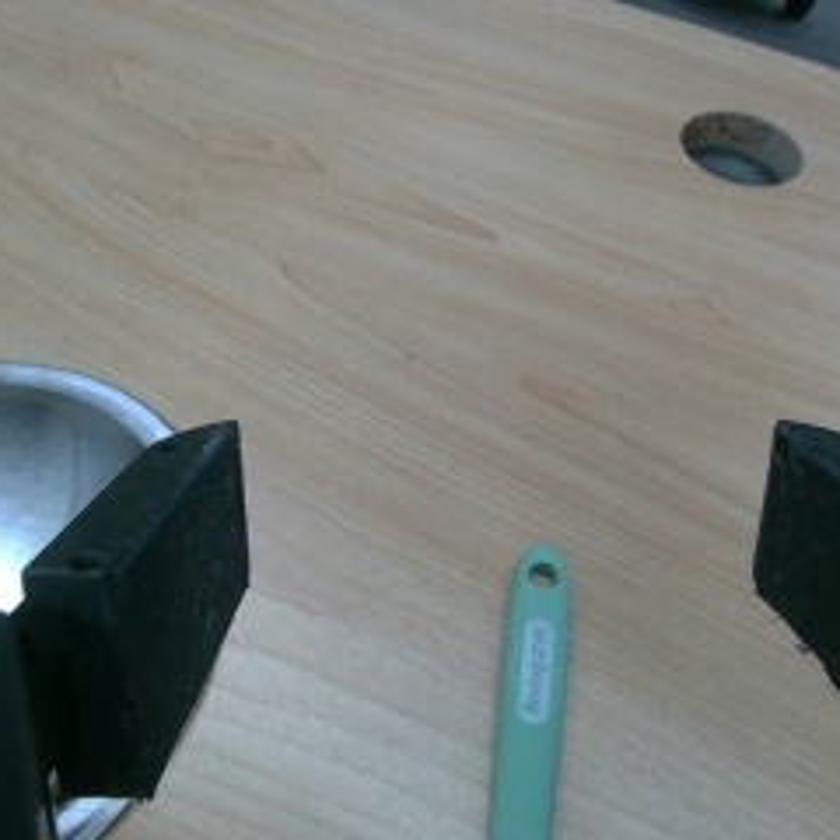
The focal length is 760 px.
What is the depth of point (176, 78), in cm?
31.1
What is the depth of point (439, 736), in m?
0.17
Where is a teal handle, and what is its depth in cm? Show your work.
Location: (537, 642)
Opposite edges: (503, 691), (565, 697)
Apparent span = √((565 - 503)² + (697 - 691)²) = 62 px
Real span ≈ 1.4 cm
Depth = focal length × real span / apparent span = 760 × 1.4 / 62 = 17.2 cm
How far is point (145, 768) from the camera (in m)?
0.07
